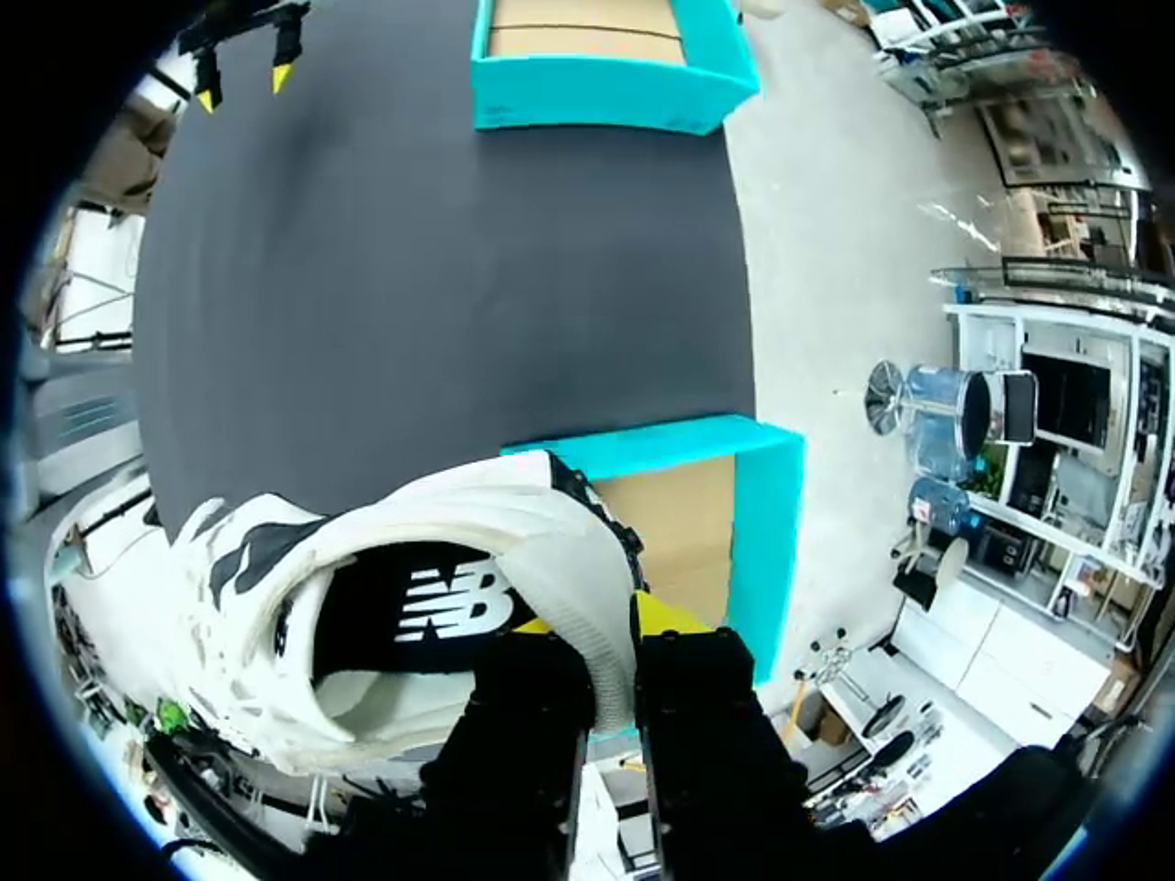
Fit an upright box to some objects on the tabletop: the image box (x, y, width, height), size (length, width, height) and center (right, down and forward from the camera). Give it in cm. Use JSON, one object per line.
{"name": "turquoise open box", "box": [503, 415, 303, 270], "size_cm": [45.6, 22.2, 13.4], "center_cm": [16.1, 10.3, 42.6]}

